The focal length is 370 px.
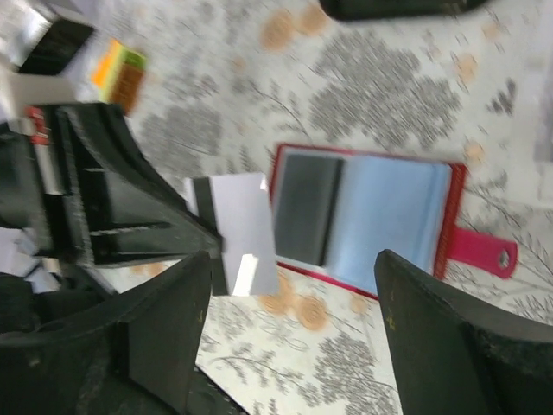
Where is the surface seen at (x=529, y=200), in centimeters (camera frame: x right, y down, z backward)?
(15.0, -0.4, -21.3)

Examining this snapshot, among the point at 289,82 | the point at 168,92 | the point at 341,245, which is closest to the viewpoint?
the point at 341,245

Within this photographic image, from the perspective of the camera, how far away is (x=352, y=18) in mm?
285

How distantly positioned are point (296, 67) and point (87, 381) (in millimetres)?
312

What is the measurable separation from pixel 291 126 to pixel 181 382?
9.97 inches

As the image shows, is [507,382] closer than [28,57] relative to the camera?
Yes

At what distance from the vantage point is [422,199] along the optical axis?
24.4 centimetres

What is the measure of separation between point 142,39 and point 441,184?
1.405ft

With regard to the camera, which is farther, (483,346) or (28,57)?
(28,57)

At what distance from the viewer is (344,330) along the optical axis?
11.10 inches

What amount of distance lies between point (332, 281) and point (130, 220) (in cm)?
15.3

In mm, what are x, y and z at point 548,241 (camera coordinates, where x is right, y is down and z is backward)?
(157, 20, -206)

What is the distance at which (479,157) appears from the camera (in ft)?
0.762

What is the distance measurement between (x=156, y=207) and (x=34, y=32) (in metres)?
0.112

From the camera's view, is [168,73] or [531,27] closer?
[531,27]

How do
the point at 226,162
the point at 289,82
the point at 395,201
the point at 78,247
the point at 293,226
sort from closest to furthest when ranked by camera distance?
the point at 78,247 → the point at 395,201 → the point at 293,226 → the point at 289,82 → the point at 226,162

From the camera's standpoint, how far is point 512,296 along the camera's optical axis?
215 millimetres

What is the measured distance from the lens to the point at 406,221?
9.84 inches

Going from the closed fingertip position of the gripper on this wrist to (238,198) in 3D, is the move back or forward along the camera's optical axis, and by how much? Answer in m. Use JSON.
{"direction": "forward", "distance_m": 0.089}

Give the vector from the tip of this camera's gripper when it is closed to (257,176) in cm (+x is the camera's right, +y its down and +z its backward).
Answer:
(-1.8, -3.9, -8.5)

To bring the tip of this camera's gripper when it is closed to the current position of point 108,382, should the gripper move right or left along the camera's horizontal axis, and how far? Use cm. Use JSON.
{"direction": "left", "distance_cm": 3.7}

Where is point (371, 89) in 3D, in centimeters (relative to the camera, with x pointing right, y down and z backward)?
(7.3, -9.0, -28.3)

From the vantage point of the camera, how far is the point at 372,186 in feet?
0.880

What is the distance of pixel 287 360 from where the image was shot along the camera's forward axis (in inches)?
12.31

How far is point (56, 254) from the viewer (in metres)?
0.223

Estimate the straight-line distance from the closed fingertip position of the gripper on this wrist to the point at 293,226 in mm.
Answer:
161

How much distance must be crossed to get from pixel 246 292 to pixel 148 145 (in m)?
0.282
